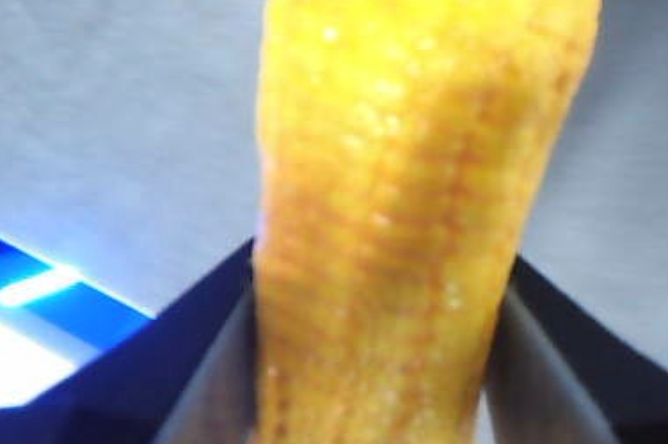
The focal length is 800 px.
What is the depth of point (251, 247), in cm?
12.1
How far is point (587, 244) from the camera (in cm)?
30.2
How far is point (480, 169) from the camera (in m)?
0.09
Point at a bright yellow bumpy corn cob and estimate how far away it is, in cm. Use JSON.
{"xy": [432, 9], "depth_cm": 8.7}
